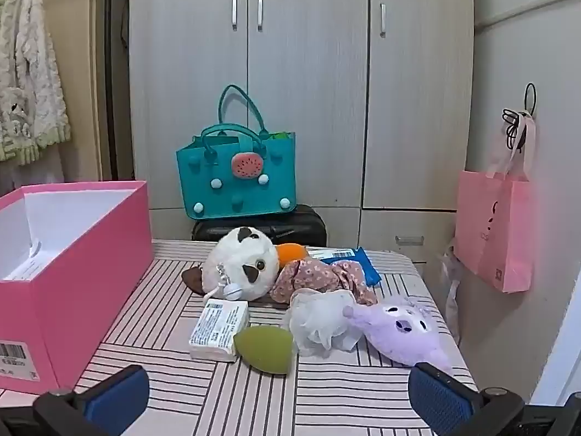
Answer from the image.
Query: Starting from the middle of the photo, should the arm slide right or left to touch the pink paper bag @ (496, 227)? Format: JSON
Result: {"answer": "right"}
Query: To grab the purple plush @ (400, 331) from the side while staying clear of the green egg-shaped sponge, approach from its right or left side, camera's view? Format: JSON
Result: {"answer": "right"}
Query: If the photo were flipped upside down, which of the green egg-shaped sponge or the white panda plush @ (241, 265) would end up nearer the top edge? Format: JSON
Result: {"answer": "the green egg-shaped sponge"}
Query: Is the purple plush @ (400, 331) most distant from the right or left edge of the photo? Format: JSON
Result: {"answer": "left"}
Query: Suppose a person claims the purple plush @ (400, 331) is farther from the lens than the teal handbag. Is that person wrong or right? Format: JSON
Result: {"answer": "wrong"}
